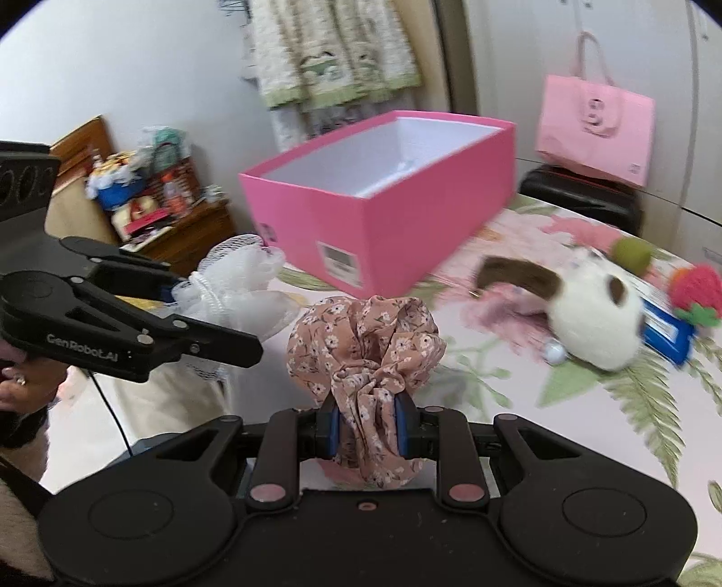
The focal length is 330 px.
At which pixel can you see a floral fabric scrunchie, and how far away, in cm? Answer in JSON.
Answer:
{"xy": [364, 337], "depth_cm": 13.8}

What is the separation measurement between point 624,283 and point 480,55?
98.4cm

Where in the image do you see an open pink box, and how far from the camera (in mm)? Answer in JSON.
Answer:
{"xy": [361, 226], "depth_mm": 233}

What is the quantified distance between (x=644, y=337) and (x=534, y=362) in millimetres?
108

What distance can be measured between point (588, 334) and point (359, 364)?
15.7 cm

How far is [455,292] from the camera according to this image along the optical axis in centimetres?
29.8

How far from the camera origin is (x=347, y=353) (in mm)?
136

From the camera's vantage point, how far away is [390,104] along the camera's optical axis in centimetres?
107.2

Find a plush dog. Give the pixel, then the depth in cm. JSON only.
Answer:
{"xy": [591, 312], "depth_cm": 17.9}

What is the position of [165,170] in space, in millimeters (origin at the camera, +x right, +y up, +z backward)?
(-802, 600, -1080)

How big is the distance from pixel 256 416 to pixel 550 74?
1.058 m

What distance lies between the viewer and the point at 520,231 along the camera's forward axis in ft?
1.155

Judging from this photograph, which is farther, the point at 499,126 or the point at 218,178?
the point at 218,178

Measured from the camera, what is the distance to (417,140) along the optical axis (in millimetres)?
462

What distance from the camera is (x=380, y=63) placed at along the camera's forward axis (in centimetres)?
90.9

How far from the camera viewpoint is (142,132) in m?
1.008

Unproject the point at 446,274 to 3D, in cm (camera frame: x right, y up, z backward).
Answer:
(7.9, 4.4, -31.8)

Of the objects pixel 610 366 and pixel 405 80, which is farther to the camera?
pixel 405 80

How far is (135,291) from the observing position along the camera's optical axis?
177 millimetres

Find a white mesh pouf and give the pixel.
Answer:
(237, 280)

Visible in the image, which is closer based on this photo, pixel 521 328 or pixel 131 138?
pixel 521 328

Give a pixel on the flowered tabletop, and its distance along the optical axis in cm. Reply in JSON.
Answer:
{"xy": [497, 384], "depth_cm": 22.4}
